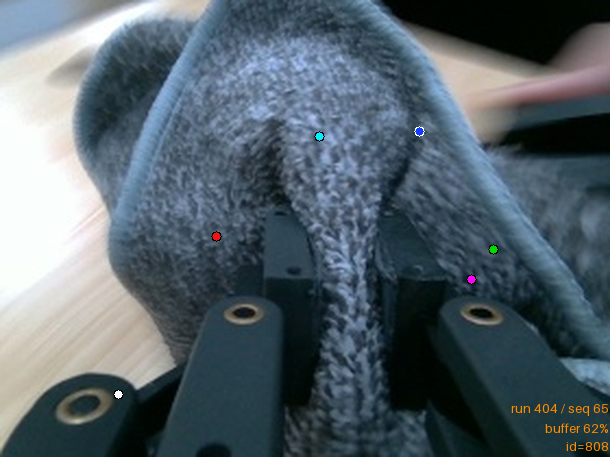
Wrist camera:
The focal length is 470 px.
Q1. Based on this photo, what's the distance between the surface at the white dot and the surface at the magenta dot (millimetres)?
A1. 72mm

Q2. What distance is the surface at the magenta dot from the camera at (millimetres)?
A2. 100mm

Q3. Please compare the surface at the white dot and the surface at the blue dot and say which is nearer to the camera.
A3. the surface at the white dot

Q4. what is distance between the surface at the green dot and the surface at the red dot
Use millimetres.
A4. 61mm

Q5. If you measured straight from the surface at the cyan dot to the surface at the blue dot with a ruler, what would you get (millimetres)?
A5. 25mm

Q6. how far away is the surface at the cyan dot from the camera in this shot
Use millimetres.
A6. 103mm

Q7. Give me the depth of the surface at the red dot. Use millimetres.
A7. 111mm

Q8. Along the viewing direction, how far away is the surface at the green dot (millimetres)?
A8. 99mm

